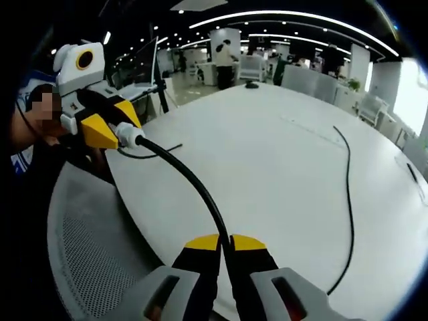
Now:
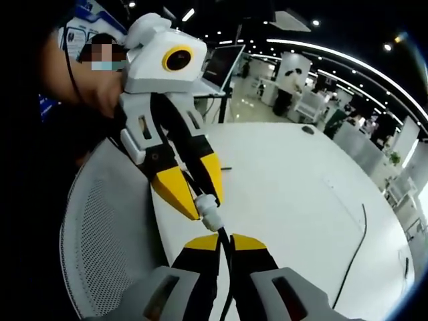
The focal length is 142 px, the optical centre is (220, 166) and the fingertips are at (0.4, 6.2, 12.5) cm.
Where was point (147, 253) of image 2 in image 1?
[129, 248]
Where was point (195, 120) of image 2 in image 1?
[109, 90]
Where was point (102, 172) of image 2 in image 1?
[70, 189]
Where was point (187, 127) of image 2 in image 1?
[103, 96]
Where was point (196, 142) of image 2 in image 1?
[110, 100]
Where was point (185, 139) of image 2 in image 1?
[103, 102]
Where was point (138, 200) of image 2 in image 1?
[109, 205]
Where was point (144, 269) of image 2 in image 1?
[131, 264]
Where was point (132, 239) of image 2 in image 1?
[111, 239]
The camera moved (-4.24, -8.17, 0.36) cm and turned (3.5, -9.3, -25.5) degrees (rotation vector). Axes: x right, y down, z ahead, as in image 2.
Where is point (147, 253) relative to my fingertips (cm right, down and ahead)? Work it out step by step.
In image 1: (129, 248)
Lens distortion: too large to triangulate
Estimated depth ~ 21.3 cm
Right of the camera ~ -14.3 cm
Down from the camera ~ 17.3 cm
Offset = (right, down, depth) - fingertips = (-14.3, 17.3, 21.3) - (0.4, 6.2, 12.5) = (-14.7, 11.1, 8.8) cm
Between the fingers? no
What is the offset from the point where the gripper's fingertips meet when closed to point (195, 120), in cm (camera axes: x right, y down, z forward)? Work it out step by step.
In image 1: (109, 90)
Lens distortion: too large to triangulate
Estimated depth ~ 14.3 cm
Right of the camera ~ -2.6 cm
Down from the camera ~ -4.9 cm
Offset = (right, down, depth) - fingertips = (-2.6, -4.9, 14.3) - (0.4, 6.2, 12.5) = (-3.0, -11.1, 1.8) cm
Between the fingers? no
